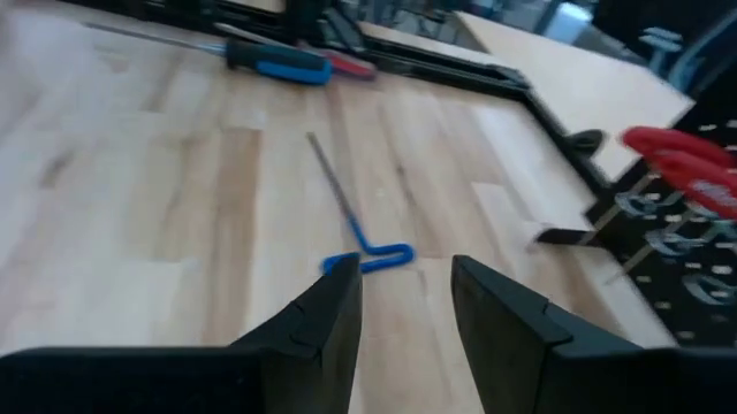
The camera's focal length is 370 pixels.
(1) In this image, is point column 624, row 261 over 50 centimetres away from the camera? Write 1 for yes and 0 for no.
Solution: 0
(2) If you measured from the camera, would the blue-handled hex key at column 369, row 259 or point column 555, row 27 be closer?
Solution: The blue-handled hex key at column 369, row 259 is closer.
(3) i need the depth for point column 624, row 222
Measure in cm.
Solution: About 34.1 centimetres from the camera.
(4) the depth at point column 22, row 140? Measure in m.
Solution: It's 0.274 metres away.
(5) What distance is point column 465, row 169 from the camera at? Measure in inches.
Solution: About 16.9 inches from the camera.
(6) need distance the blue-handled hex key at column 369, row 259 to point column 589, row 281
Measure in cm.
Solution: 22.2 centimetres
